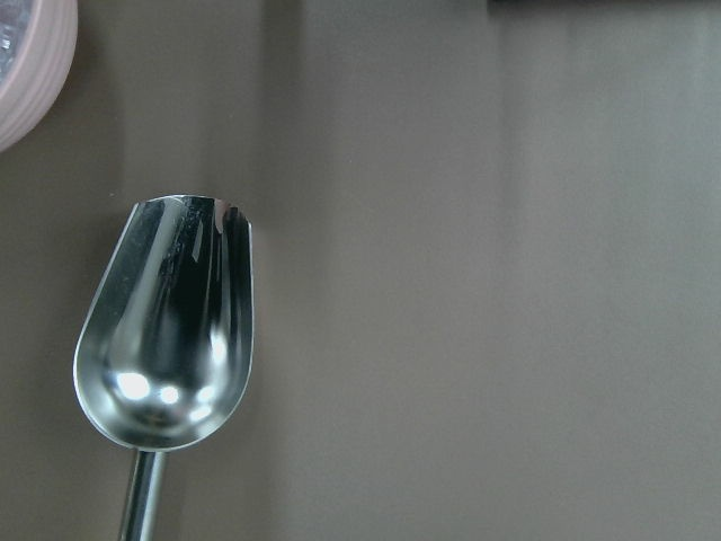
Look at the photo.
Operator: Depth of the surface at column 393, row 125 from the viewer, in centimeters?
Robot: Around 33.0 cm.
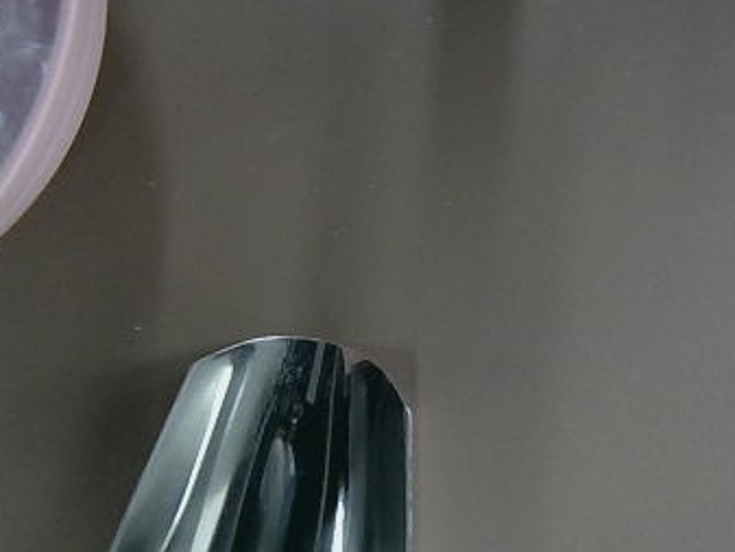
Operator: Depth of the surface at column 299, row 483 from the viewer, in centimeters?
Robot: Around 31.4 cm.
